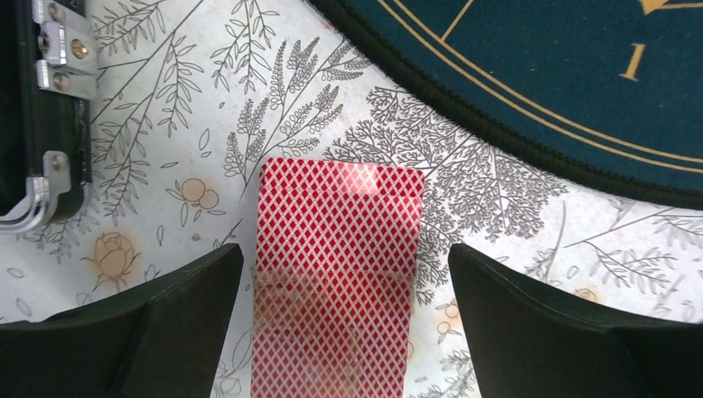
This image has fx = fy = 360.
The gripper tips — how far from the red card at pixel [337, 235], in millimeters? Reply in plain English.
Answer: Distance from the claw tips to the red card at pixel [337, 235] is estimated at 11 millimeters.
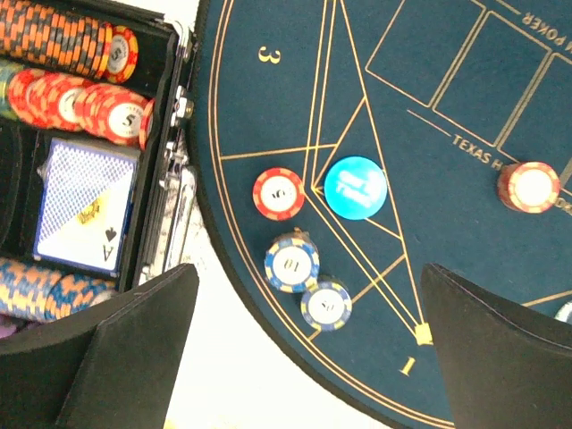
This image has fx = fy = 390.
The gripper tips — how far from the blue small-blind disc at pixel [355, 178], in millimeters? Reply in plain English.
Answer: Distance from the claw tips to the blue small-blind disc at pixel [355, 178] is estimated at 168 millimeters.
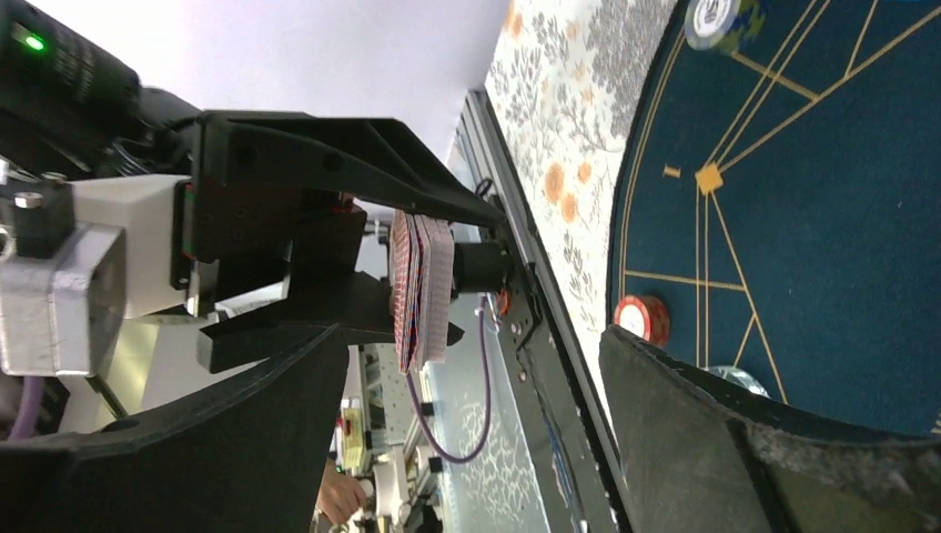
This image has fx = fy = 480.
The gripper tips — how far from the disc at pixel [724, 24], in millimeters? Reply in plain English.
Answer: Distance from the claw tips to the disc at pixel [724, 24] is estimated at 229 millimeters.
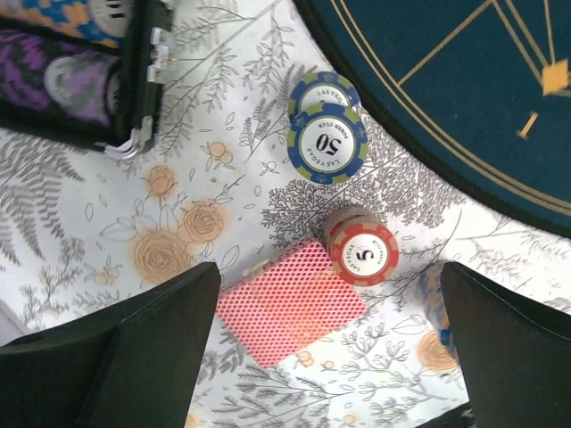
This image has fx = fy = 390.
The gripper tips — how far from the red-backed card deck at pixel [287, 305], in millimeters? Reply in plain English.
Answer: Distance from the claw tips to the red-backed card deck at pixel [287, 305] is estimated at 122 millimeters.
